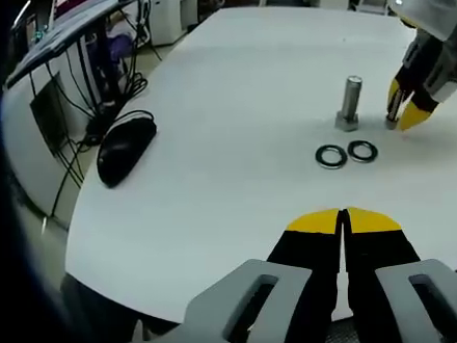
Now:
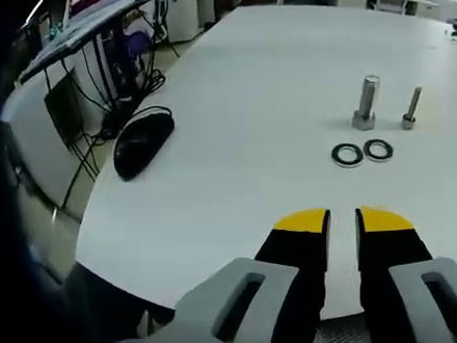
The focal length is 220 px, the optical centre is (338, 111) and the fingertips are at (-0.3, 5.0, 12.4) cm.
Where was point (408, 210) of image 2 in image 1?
[393, 211]
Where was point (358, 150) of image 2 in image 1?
[342, 152]
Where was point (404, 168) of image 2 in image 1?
[389, 170]
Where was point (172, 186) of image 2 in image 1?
[157, 193]
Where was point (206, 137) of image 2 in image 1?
[188, 142]
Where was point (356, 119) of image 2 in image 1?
[339, 120]
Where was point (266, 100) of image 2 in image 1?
[248, 103]
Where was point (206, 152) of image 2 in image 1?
[189, 157]
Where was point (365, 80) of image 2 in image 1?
[347, 81]
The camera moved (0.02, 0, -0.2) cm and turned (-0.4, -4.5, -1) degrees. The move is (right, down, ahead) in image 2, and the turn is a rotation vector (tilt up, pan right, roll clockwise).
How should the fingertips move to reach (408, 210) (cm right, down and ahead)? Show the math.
In image 1: (393, 211)
Lens distortion: too large to triangulate
Estimated depth ≈ 19.1 cm
Right of the camera ≈ 6.8 cm
Down from the camera ≈ 9.6 cm
Offset = (right, down, depth) − fingertips = (6.8, 9.6, 19.1) − (-0.3, 5.0, 12.4) = (7.1, 4.6, 6.7) cm
Between the fingers? no
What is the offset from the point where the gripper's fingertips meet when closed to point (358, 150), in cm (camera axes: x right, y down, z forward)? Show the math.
In image 1: (342, 152)
Lens distortion: small
With the camera's turn undone = (342, 152) rotated by (0.4, 4.5, 1) degrees = (359, 151)
Shift in x = 359 − 358 = 1 px, too small to triangulate
Estimated depth ≈ 25.2 cm
Right of the camera = (x − centre x) × depth / focal length = (358 − 338) × 25.2 / 220 = 2.3 cm
Down from the camera = (y − centre y) × depth / focal length = (150 − 111) × 25.2 / 220 = 4.5 cm
Offset = (right, down, depth) − fingertips = (2.3, 4.5, 25.2) − (-0.3, 5.0, 12.4) = (2.6, -0.5, 12.8) cm
Between the fingers? no
